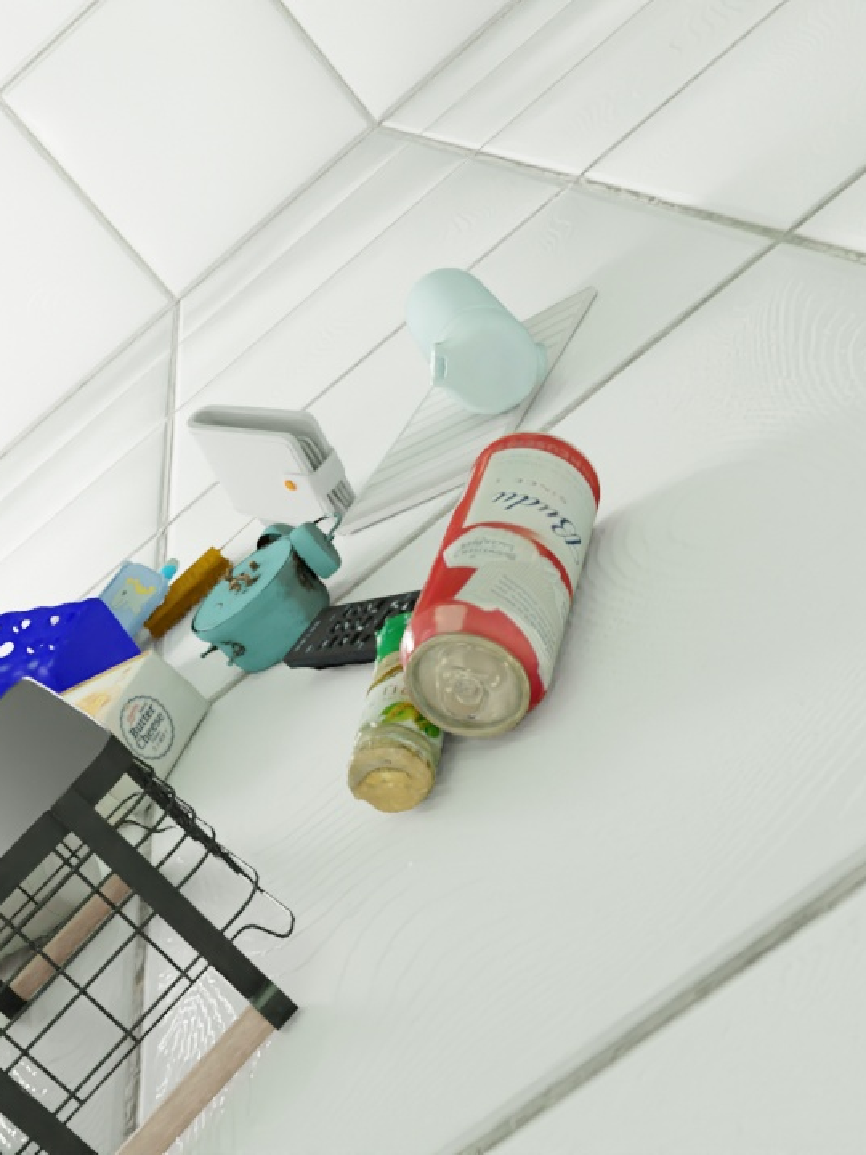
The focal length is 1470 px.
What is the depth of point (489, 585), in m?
0.654
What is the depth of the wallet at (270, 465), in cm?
106.8
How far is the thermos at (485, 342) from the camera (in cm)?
101.3
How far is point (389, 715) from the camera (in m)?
0.662
